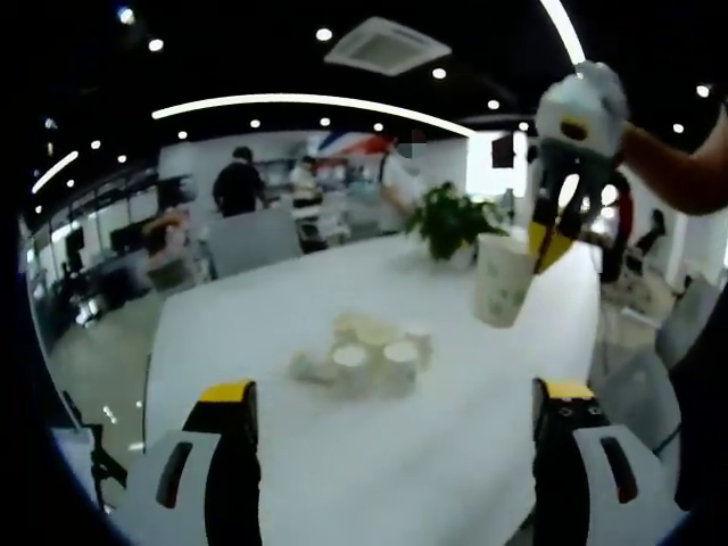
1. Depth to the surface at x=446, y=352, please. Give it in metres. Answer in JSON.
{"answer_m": 0.488}
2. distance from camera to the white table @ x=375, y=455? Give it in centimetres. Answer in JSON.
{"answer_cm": 27.5}
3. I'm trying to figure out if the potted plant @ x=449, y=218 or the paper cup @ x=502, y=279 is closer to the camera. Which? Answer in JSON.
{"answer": "paper cup"}
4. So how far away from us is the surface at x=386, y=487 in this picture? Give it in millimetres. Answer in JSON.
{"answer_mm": 227}
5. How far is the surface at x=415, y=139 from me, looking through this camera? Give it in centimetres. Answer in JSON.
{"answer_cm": 149.2}
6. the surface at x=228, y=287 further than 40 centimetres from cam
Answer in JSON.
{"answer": true}
